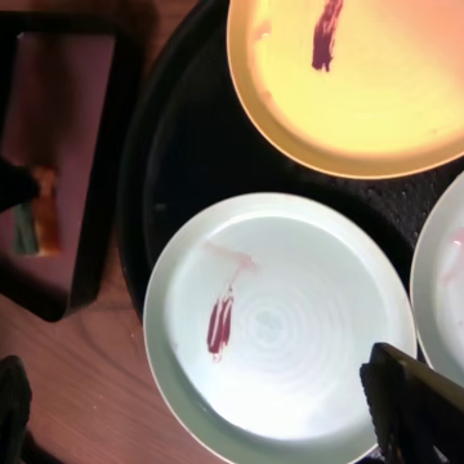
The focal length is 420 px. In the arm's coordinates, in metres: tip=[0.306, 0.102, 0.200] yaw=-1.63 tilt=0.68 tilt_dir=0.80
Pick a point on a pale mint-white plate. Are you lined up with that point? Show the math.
Pale mint-white plate: pixel (276, 295)
Where the gripper would land, going straight down: (353, 283)
Error right in the image ~ -0.051 m
Error up in the image ~ -0.012 m
Image right, in the arm's axes = (cos(yaw), sin(yaw)) = (cos(-1.63), sin(-1.63)) = (-0.059, -0.998)
Image up, in the arm's axes = (-sin(yaw), cos(yaw)) = (0.998, -0.059)
Move = error right * image right + error up * image up = -0.051 * (-0.059, -0.998) + (-0.012) * (0.998, -0.059) = (-0.009, 0.052) m
Target = tip + move = (0.306, 0.102) + (-0.009, 0.052) = (0.297, 0.154) m
Length of the move = sqrt((-0.009)**2 + 0.052**2) = 0.053 m
Lined up (within 0.02 m)? 0.053 >= 0.02, so no
